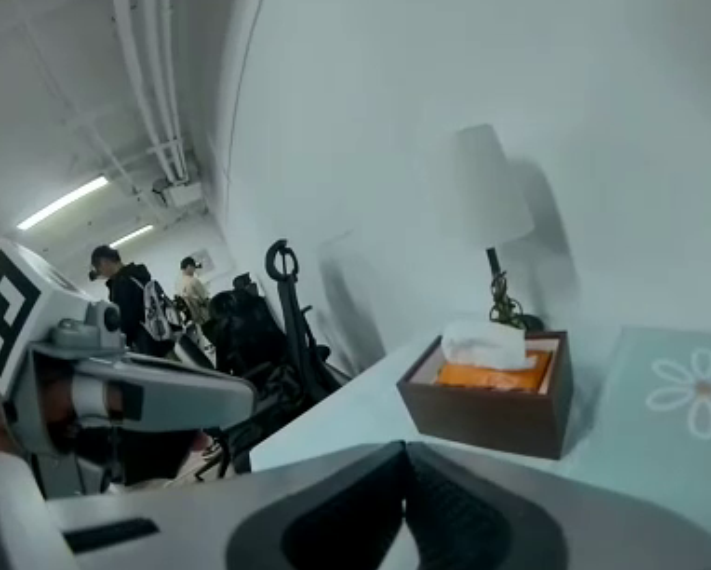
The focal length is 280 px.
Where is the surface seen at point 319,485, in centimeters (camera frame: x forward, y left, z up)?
(7.2, 1.2, -5.8)

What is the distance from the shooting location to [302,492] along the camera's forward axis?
67mm

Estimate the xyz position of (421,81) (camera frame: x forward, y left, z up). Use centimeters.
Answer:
(52.4, -12.7, 44.3)

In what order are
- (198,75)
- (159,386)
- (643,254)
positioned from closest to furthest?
(159,386), (643,254), (198,75)

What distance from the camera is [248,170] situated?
1900mm

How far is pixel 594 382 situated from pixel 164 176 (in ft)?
14.712

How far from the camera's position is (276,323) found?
213.6 cm

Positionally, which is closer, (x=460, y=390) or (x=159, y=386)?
(x=159, y=386)

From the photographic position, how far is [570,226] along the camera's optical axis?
15.18 inches

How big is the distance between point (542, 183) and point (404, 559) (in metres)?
0.566

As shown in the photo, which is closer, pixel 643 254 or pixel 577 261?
pixel 643 254

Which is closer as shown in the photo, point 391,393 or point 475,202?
point 475,202

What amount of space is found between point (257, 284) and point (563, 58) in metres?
3.542

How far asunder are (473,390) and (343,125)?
84.4 cm

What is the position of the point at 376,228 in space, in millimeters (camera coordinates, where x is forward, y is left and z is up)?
(903, -67, 184)

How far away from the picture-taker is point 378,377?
58.4 centimetres

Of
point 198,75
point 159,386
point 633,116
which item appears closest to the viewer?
point 159,386

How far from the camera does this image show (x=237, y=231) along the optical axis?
3.221 m

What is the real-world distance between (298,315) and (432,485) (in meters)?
1.053

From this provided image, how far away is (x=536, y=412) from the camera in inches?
8.91

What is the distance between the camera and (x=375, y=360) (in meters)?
1.414

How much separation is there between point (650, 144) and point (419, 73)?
1.536 ft

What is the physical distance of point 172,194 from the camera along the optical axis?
11.834 feet
